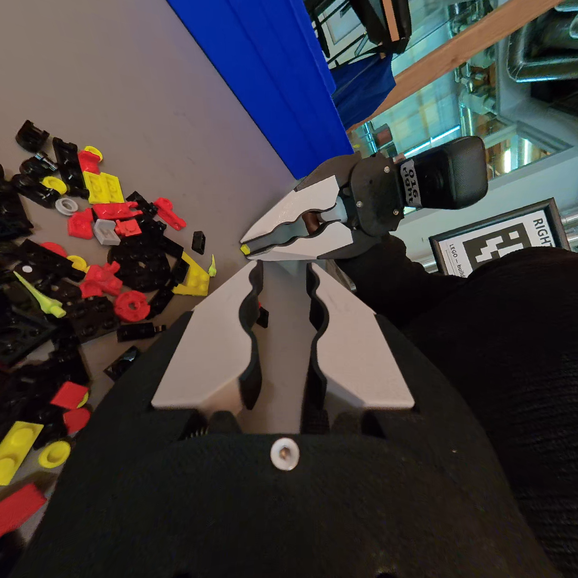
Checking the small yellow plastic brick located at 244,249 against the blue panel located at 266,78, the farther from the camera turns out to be the blue panel.
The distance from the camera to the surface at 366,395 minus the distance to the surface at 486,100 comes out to -424.1 centimetres.
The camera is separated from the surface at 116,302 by 11.5 centimetres.
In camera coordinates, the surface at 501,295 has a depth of 25.8 centimetres.
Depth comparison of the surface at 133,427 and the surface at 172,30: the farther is the surface at 172,30.
